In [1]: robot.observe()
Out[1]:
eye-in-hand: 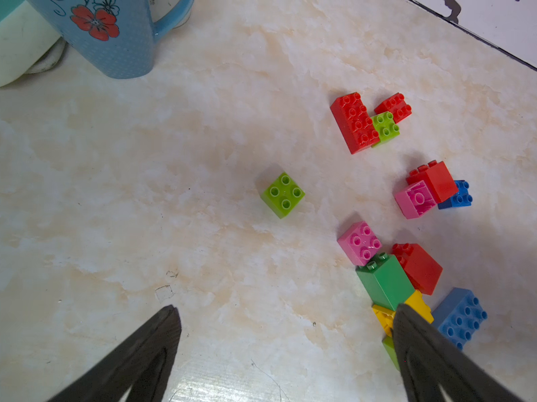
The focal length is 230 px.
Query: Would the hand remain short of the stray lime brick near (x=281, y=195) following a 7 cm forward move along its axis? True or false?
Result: True.
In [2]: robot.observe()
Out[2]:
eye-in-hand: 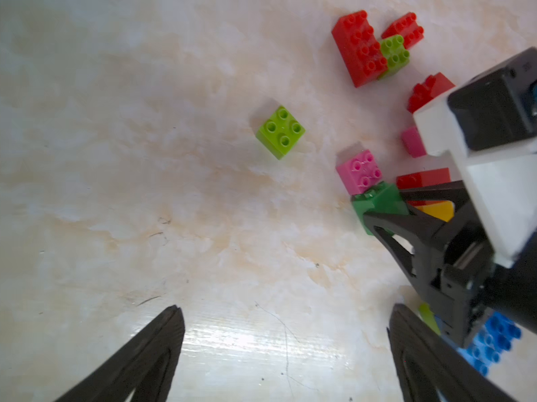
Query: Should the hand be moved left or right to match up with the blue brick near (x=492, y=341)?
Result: Right.
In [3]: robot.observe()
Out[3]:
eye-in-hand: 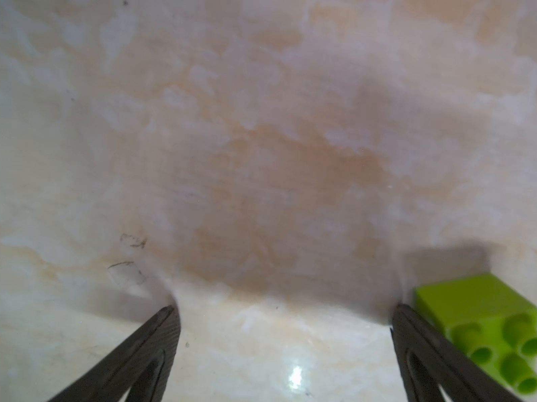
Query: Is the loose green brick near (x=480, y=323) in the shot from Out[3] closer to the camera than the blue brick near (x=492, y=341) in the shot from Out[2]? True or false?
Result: True.
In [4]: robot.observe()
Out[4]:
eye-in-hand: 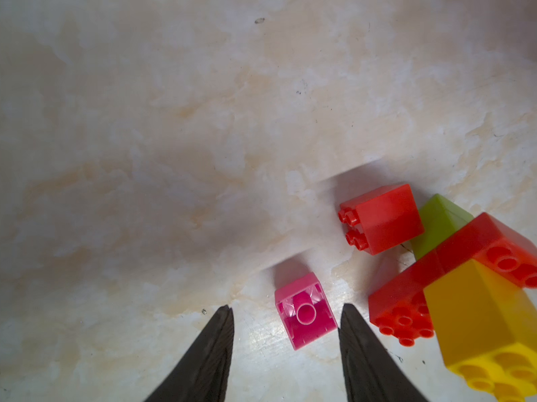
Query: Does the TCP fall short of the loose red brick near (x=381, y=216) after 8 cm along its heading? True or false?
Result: False.
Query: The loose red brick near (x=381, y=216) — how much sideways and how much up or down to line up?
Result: 6.3 cm to the right, then 1.0 cm up.
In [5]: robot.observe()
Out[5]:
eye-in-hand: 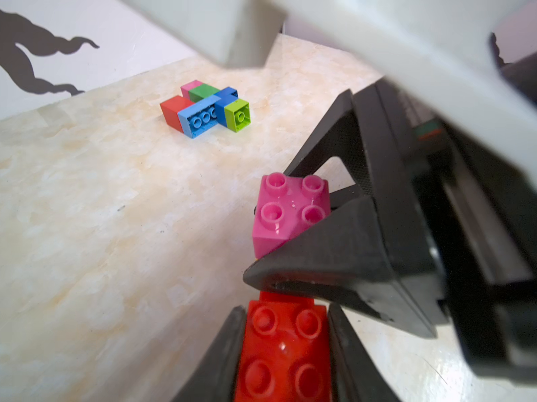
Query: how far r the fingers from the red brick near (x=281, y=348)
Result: 1.5 cm.
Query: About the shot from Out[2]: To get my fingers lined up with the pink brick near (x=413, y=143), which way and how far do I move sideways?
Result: 14.2 cm to the right.
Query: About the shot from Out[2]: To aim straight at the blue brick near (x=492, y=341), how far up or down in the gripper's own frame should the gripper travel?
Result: 10.3 cm down.
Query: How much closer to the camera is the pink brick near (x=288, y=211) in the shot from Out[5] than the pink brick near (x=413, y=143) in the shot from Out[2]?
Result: 15.2 cm.
